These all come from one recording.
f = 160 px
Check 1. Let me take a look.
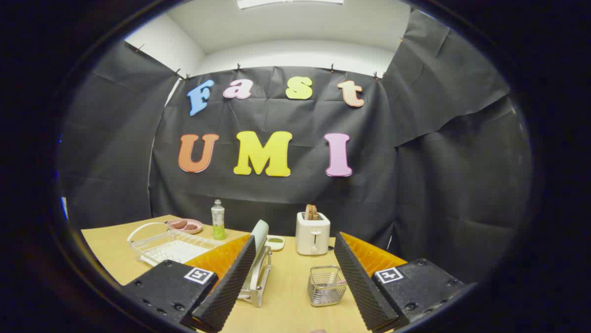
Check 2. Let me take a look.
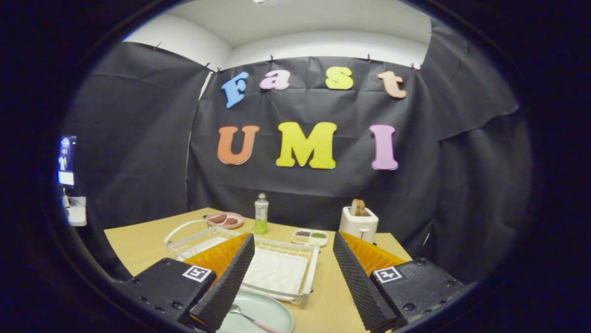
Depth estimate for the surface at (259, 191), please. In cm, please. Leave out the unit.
93.0

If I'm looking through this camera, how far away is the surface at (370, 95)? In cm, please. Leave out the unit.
82.9

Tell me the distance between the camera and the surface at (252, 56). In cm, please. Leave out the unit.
106.3

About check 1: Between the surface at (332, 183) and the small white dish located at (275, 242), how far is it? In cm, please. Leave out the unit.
48.2

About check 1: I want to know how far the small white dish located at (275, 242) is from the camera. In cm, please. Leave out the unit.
63.1

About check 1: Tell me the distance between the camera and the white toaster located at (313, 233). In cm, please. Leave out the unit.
52.7

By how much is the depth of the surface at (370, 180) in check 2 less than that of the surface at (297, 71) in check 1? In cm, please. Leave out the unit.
19.4

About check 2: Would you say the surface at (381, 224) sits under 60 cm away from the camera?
Nope

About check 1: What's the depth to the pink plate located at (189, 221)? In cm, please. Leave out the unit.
72.2

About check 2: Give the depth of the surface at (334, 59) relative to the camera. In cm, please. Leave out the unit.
89.5

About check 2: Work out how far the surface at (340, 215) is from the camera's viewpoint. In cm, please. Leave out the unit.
82.1

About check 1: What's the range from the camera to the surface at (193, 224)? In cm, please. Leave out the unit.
68.5

